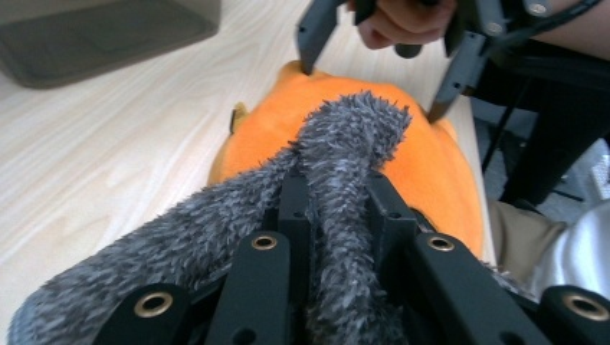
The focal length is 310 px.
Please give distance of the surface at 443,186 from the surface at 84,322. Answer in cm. Best guess: 11 cm.
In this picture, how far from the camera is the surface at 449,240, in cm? 7 cm.
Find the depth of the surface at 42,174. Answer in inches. I'd say 8 in.
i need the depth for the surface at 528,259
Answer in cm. Depth: 32 cm.
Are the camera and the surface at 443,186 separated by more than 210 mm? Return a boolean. False
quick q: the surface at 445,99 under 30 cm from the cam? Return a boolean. True
